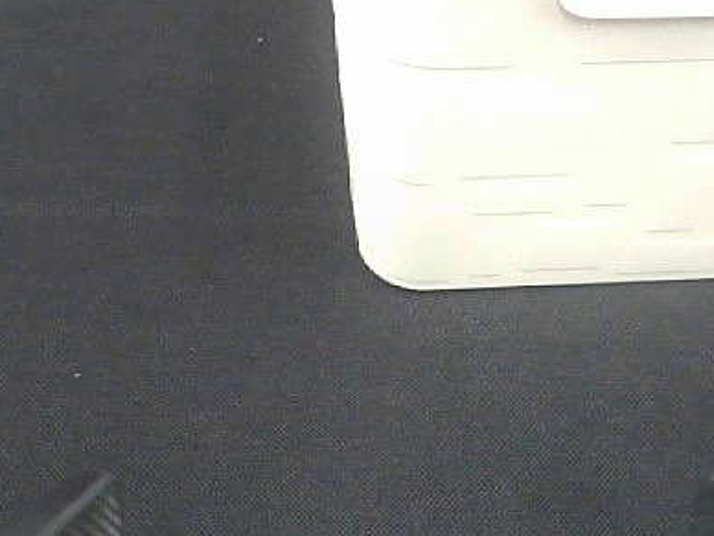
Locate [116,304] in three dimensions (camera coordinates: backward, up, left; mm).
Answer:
(-428, -17, 110)

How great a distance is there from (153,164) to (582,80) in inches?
9.80

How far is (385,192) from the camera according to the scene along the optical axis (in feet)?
1.238

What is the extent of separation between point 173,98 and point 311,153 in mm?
89

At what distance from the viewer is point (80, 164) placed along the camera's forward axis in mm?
489

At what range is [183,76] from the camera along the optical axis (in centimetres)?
53.6

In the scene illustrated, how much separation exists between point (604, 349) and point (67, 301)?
0.806ft

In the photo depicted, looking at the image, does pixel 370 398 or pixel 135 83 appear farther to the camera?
pixel 135 83

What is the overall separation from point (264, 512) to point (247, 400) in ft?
0.174

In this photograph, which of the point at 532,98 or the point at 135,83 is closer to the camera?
the point at 532,98

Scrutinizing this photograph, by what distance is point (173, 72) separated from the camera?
1.768 ft

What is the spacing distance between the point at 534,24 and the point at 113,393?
230 millimetres

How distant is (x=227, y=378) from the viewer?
1.315ft

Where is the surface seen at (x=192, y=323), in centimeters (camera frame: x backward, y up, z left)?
(-42.1, -2.5, 7.4)

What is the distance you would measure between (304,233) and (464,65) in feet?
0.537

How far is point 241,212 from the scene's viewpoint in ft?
1.532

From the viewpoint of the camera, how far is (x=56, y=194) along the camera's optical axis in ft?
1.558

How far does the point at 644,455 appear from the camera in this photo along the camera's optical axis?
1.225ft

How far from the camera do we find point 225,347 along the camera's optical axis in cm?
41.3

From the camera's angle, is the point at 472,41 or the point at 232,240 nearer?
the point at 472,41

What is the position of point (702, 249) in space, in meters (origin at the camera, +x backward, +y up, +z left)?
(-0.412, 0.008, -0.157)
